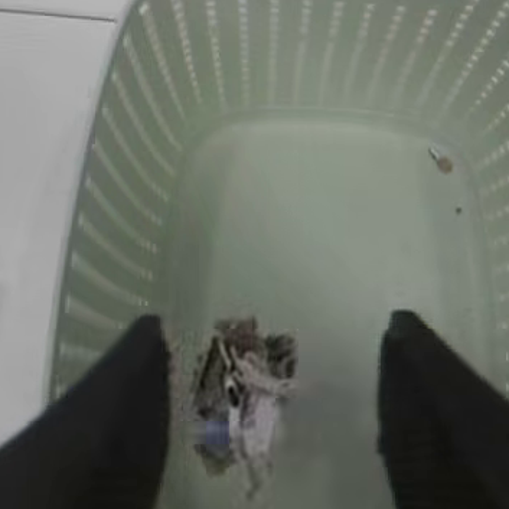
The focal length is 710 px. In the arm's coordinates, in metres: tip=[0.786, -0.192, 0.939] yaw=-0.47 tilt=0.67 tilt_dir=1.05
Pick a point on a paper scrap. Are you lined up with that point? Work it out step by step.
Paper scrap: pixel (241, 401)
Where the gripper would land if lowered vertically: (250, 351)
Error right in the image ~ -0.003 m
Error up in the image ~ -0.018 m
Image right, in the arm's axes = (cos(yaw), sin(yaw)) = (cos(-0.47), sin(-0.47)) = (0.892, -0.453)
Image up, in the arm's axes = (-sin(yaw), cos(yaw)) = (0.453, 0.892)
Move = error right * image right + error up * image up = -0.003 * (0.892, -0.453) + (-0.018) * (0.453, 0.892) = (-0.011, -0.015) m
New position = tip + move = (0.786, -0.192) + (-0.011, -0.015) = (0.775, -0.207) m
Length of the move = sqrt((-0.011)**2 + (-0.015)**2) = 0.019 m
Lined up (within 0.02 m)? 0.019 < 0.02, so yes
